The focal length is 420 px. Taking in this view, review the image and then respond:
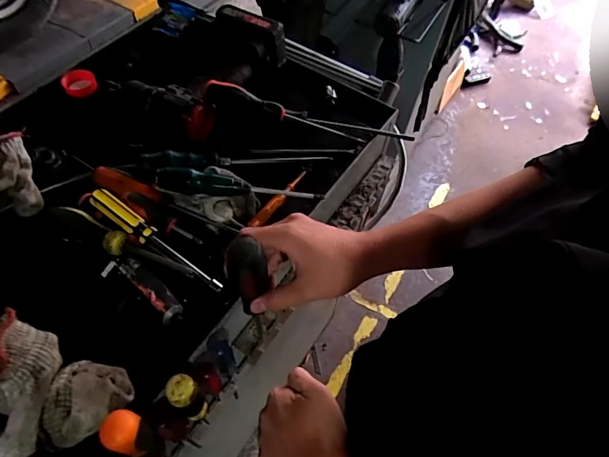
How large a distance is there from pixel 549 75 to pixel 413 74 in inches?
75.38

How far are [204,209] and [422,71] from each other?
784 mm

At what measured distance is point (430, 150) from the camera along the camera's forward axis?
203.8 centimetres

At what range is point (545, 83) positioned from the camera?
2404mm

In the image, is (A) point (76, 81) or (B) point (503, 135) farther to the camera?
(B) point (503, 135)

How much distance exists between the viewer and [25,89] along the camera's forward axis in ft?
6.24

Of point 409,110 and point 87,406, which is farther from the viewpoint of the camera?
point 409,110

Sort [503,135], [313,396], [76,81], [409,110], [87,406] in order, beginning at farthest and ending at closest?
[503,135] > [409,110] > [76,81] > [313,396] > [87,406]

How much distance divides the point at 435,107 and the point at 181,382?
2003mm

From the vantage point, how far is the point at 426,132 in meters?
2.10

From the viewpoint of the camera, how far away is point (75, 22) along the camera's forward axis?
2027mm

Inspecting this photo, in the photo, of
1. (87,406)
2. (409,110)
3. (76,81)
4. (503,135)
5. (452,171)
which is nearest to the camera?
(87,406)

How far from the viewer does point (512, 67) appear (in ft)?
8.06

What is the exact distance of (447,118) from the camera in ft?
7.12

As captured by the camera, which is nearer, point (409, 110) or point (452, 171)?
point (409, 110)

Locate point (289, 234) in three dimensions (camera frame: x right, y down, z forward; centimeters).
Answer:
(-1.3, 0.6, 37.3)

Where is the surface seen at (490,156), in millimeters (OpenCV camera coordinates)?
(913, -352, 2040)

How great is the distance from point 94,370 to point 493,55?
280.9 cm

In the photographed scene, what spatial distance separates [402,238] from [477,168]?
177.7 cm

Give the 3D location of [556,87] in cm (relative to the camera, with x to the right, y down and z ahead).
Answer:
(144.8, -81.0, 238.7)

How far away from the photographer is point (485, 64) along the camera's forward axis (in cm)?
244.0

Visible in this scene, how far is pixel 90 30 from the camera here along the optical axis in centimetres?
205.9

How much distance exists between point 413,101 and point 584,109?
1781mm
